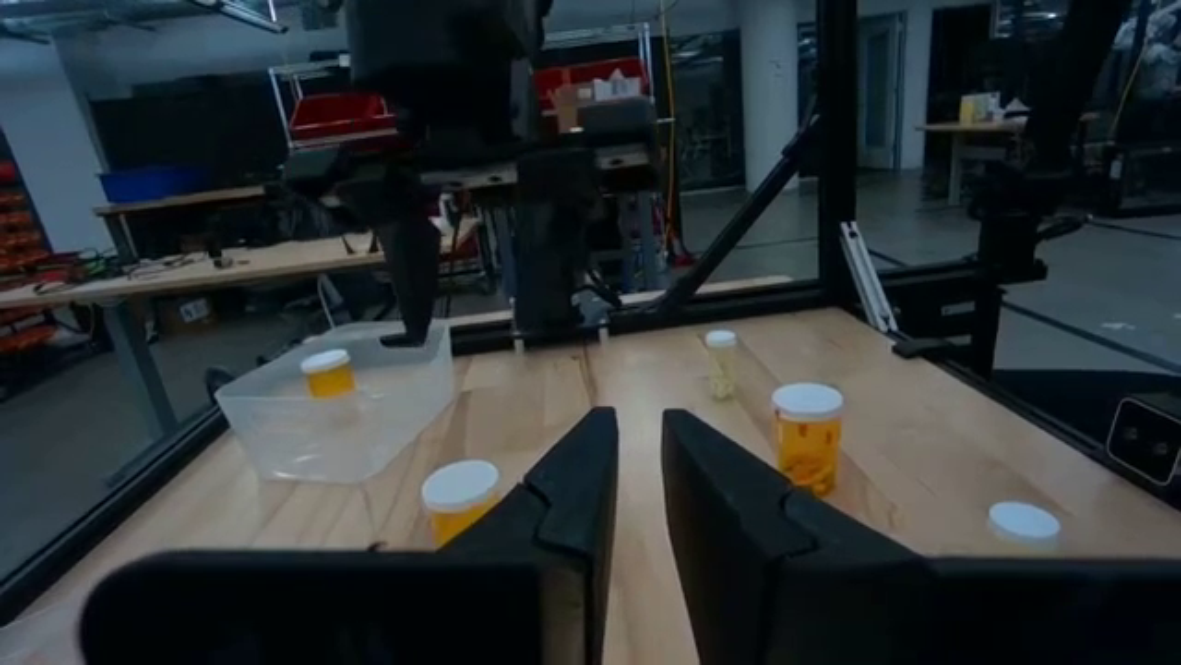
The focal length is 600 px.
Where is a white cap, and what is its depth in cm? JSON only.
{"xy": [462, 486], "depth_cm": 34.7}
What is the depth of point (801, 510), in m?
0.068
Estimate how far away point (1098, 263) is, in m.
3.626
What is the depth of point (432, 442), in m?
0.548
